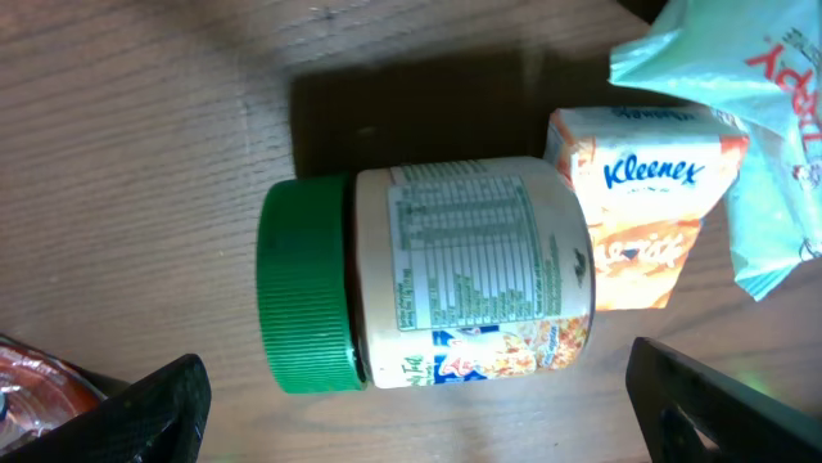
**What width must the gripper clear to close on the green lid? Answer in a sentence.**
A grasp on the green lid requires a jaw opening of about 2.2 centimetres.

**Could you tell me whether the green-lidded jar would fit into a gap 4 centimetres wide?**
no

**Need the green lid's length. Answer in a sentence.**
At full length, the green lid measures close to 5.8 centimetres.

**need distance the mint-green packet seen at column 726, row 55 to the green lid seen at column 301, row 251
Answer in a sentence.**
The distance separating the mint-green packet seen at column 726, row 55 and the green lid seen at column 301, row 251 is roughly 10.8 centimetres.

